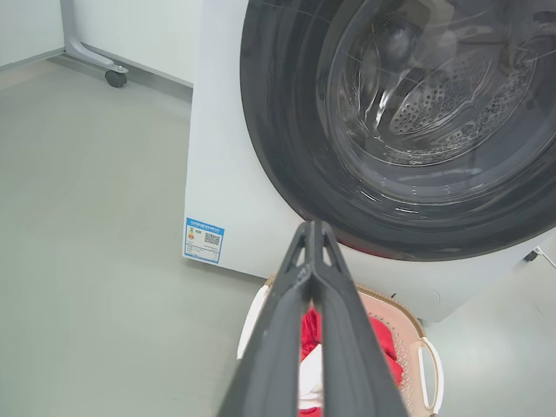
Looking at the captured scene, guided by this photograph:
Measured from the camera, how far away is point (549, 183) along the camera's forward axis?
1.109ft

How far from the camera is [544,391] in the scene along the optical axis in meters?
0.61

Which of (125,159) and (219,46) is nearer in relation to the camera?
(219,46)

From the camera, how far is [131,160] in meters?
0.84

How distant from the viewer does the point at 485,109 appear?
1.135 ft

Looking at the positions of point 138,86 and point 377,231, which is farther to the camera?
point 138,86

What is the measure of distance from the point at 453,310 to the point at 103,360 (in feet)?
2.26

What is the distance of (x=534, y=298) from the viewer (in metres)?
0.88

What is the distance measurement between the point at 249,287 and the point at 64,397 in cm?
34.4

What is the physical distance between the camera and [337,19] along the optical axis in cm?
29.2

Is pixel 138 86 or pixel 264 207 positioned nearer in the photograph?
pixel 264 207

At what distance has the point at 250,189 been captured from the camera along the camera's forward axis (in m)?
0.46

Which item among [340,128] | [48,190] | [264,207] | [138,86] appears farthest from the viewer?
[138,86]

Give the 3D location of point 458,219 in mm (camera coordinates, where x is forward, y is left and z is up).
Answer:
(405, -278, -17)

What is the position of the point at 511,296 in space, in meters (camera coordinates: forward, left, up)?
(0.860, -0.802, -0.301)

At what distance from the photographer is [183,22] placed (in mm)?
927

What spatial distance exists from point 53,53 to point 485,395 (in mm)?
1657

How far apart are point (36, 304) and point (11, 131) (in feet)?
1.80

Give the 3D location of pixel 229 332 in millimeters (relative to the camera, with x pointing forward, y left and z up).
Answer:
(547, 93, -239)

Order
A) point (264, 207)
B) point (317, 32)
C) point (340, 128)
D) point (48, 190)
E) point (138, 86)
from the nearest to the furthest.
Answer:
point (317, 32)
point (340, 128)
point (264, 207)
point (48, 190)
point (138, 86)

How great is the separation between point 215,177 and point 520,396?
869 mm

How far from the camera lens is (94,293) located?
0.54m

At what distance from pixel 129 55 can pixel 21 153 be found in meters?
0.56
